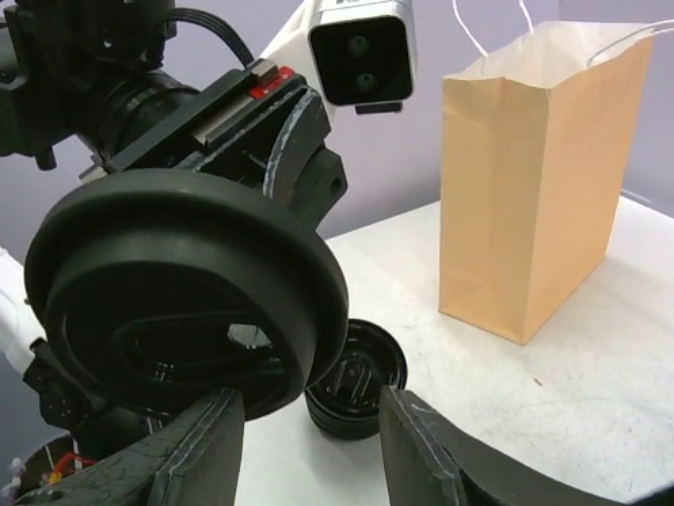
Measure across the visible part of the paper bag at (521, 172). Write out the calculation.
True span: about 33.6 cm
Endpoints: (455, 316), (591, 23)
Span in pixels = sqrt((591 - 455)^2 + (316 - 23)^2) = 323 px
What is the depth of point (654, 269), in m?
0.643
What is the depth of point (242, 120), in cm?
20.7
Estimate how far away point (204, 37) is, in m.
0.651
